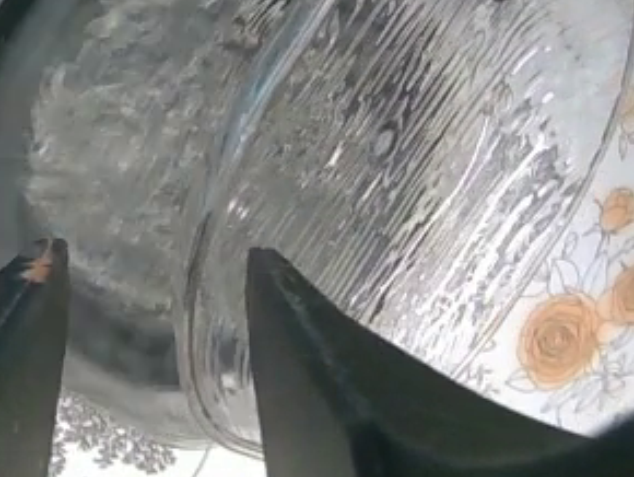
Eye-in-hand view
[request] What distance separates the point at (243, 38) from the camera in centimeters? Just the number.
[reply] 24.2
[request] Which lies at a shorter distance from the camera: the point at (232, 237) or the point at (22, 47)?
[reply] point at (232, 237)
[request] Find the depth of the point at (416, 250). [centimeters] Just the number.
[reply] 20.2
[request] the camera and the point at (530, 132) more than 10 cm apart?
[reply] Yes
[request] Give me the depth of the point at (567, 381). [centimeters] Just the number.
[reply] 38.1
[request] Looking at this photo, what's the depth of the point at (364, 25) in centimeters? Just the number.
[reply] 16.6
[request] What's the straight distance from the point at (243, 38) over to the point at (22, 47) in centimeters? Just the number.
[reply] 6.5
